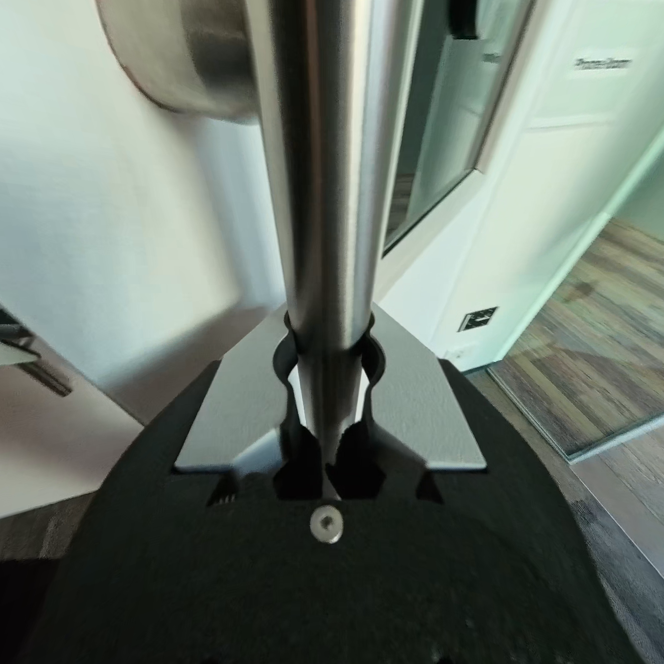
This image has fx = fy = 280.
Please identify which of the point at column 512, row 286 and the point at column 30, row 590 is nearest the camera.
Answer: the point at column 30, row 590
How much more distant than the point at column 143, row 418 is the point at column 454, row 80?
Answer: 35.6 cm
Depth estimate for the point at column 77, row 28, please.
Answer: 6.2 cm
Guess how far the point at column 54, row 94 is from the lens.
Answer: 6.4 cm
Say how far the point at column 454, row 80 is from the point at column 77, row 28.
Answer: 61.9 cm
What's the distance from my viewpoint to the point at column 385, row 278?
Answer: 29.6 cm
